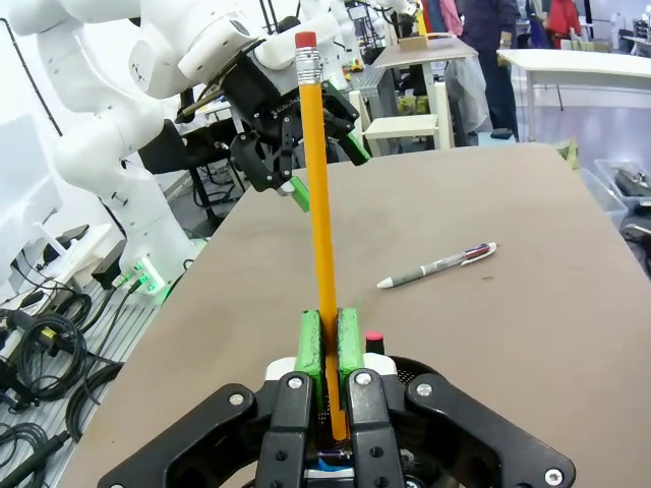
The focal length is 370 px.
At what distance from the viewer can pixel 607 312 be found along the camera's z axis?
0.272m

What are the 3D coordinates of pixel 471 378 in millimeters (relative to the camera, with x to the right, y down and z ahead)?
(116, 100, 270)

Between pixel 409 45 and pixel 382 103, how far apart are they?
43.3 centimetres

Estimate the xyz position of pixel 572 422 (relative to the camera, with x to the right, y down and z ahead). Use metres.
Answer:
(0.181, 0.124, 0.209)

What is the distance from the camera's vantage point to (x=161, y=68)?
35.3 cm

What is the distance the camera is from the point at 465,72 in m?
2.317

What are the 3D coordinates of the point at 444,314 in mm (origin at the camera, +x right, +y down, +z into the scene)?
(110, 57, 334)

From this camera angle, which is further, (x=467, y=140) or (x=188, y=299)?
(x=467, y=140)

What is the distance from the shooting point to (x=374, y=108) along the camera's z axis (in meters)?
1.999

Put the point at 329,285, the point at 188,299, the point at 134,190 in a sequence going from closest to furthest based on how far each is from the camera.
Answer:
the point at 329,285 < the point at 188,299 < the point at 134,190

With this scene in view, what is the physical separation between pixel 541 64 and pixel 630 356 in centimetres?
146.0

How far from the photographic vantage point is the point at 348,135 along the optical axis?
1.301 ft

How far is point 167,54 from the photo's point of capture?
1.118ft

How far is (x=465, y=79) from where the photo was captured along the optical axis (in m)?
2.352

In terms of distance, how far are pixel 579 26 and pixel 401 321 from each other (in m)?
5.611

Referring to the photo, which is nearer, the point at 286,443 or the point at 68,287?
the point at 286,443

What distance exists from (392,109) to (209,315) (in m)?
2.218

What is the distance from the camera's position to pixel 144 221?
0.666 m

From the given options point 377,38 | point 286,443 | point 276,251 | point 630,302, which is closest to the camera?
point 286,443

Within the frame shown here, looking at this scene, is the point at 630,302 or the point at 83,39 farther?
the point at 83,39

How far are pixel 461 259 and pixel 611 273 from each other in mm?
172

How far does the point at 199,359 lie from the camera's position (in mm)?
361

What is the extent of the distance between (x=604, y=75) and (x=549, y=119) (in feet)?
6.116
